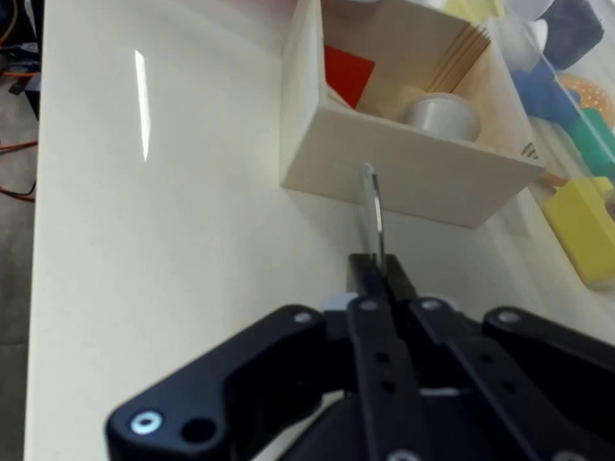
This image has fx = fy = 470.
If I'm looking through this camera, how far away is the small pale open box at (404, 164)? -> 252 mm
which one is more distant the surface at (50, 96) or the surface at (485, 376) -> the surface at (50, 96)
Find the distance between the surface at (348, 430) and the camera. -> 84 mm
For this image, determine the depth of the surface at (6, 339). -> 942 mm
Is the surface at (227, 369) more in the foreground than the surface at (367, 245)? -> yes
Can you tell how far the surface at (111, 248) is from the camera? -> 212 mm
